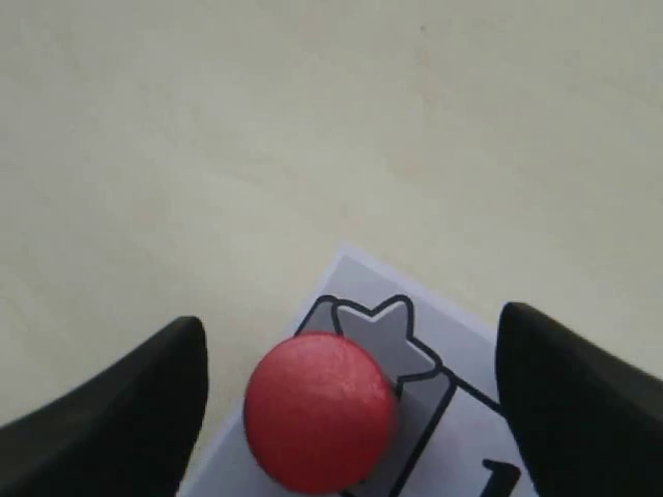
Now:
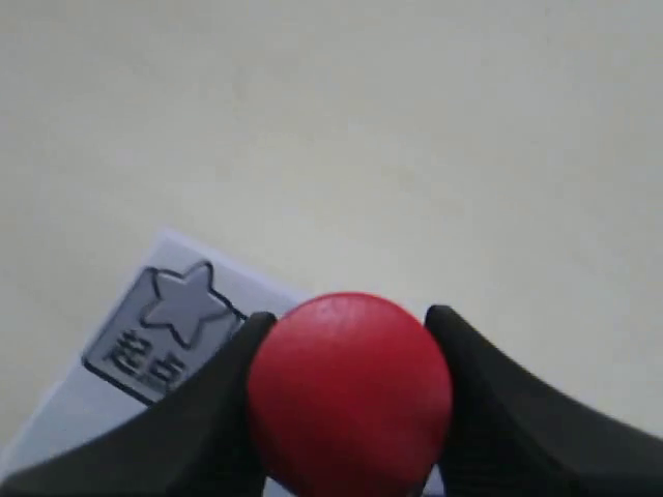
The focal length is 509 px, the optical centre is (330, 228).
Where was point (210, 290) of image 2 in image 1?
[412, 338]
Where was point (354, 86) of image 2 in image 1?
[595, 73]
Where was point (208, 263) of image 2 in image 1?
[405, 298]
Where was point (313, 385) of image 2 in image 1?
moved
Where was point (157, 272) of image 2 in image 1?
[338, 304]
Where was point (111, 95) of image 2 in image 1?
[271, 70]
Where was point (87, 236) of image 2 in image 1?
[245, 246]
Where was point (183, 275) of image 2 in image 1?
[372, 311]
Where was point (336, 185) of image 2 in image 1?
[580, 206]
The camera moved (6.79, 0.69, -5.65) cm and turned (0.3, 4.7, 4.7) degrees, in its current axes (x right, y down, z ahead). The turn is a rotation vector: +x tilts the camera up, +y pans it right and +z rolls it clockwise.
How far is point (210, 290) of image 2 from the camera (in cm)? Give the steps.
Same point in image 1: (412, 338)
Lens distortion: small
With the camera's turn undone = (412, 338) rotated by (-0.3, -4.7, -4.7) degrees = (378, 334)
Shift in x = 378 - 210 = 168 px
Pixels from centre = 378 - 330 = 48 px
Depth = (focal length × move right - pixels from centre × move ahead) / shift = (509 × 6.79 - 48 × (-5.65)) / 168 = (3456.11 - (-271.2)) / 168 = 3727.31 / 168 = 22.2 cm
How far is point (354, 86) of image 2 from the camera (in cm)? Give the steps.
Same point in image 1: (595, 73)
Lens distortion: small
With the camera's turn undone = (595, 73) rotated by (-0.3, -4.7, -4.7) degrees = (531, 63)
Shift in x = 531 - 354 = 177 px
Pixels from centre = 531 - 330 = 201 px
Depth = (focal length × move right - pixels from centre × move ahead) / shift = (509 × 6.79 - 201 × (-5.65)) / 177 = (3456.11 - (-1135.65)) / 177 = 4591.76 / 177 = 25.9 cm
